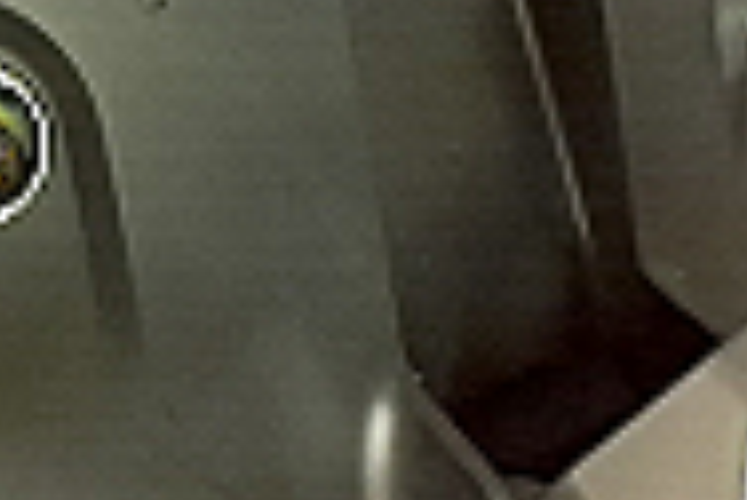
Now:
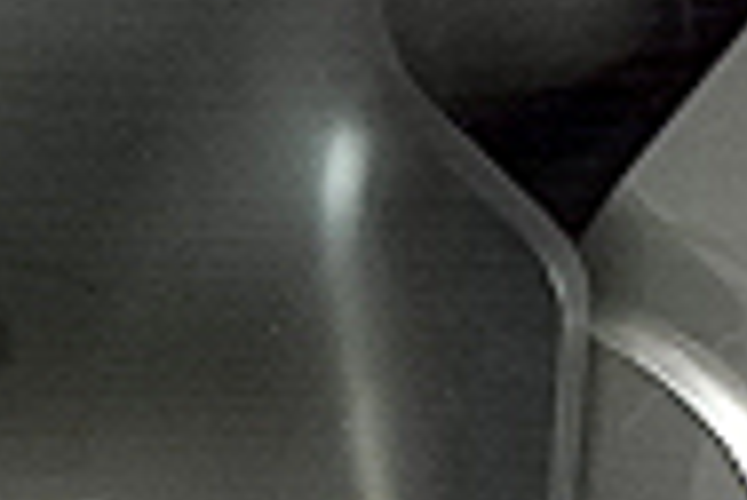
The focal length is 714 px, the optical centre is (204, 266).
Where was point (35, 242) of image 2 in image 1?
[220, 475]
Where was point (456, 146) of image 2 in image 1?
[443, 427]
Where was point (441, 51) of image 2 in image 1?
[440, 349]
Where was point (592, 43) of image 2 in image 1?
[543, 338]
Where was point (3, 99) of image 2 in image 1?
[213, 404]
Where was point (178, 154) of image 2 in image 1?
[291, 429]
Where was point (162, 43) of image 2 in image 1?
[287, 372]
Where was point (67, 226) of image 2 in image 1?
[235, 467]
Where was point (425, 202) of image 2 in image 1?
[425, 458]
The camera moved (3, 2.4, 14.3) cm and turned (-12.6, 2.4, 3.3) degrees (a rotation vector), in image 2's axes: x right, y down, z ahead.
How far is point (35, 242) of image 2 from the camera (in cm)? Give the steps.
In image 1: (220, 475)
Lens distortion: small
Without the rotation = (220, 475) rotated by (12.6, -2.4, -3.3) degrees = (197, 312)
Shift in x = 197 - 35 = 162 px
Pixels from centre = 197 - 204 = -7 px
Depth = (focal length · move right - pixels from centre · move ahead) / shift = (714 · 3 - (-7) · 14.3) / 162 = (2142 - (-100.1)) / 162 = 2242.1 / 162 = 13.8 cm
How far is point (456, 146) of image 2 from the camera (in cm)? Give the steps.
In image 1: (443, 427)
Lens distortion: small
Without the rotation = (443, 427) rotated by (12.6, -2.4, -3.3) degrees = (409, 254)
Shift in y = 254 - 146 = 108 px
Pixels from centre = 254 - 266 = -12 px
Depth = (focal length · move down - pixels from centre · move ahead) / shift = (714 · 2.4 - (-12) · 14.3) / 108 = (1713.6 - (-171.6)) / 108 = 1885.2 / 108 = 17.5 cm
